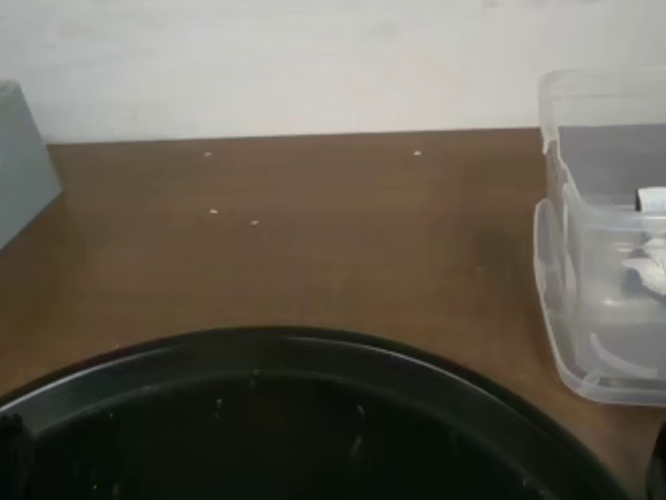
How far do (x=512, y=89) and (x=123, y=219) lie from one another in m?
0.358

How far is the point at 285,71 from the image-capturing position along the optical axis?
1.997 ft

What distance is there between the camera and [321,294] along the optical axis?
415 mm

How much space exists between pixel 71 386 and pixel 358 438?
155 millimetres

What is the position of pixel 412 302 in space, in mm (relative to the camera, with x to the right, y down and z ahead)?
(48, 31, 399)

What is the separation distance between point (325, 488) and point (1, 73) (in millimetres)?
579

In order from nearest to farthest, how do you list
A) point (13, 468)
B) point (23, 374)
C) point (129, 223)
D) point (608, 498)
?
point (13, 468) < point (608, 498) < point (23, 374) < point (129, 223)

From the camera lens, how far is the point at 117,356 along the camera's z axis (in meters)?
0.357

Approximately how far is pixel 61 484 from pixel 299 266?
0.197 metres

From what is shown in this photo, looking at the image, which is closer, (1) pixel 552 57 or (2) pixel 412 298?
(2) pixel 412 298

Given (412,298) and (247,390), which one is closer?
(247,390)

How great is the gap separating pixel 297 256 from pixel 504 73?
26.8cm

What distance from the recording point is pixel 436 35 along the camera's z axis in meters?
0.565

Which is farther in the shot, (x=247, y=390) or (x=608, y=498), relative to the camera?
(x=247, y=390)

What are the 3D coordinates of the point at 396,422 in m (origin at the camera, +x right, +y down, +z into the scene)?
(0.030, 0.082, 0.317)

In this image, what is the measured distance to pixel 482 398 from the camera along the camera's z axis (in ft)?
0.995

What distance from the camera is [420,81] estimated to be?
1.939 feet

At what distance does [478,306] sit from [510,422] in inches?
4.12

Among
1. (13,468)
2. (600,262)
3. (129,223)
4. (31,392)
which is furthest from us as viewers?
(129,223)

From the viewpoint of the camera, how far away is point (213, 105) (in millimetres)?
640

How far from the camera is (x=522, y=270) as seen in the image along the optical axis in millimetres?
412

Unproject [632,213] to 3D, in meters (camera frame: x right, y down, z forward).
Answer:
(0.119, -0.015, 0.256)

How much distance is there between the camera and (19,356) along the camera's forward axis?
399 millimetres
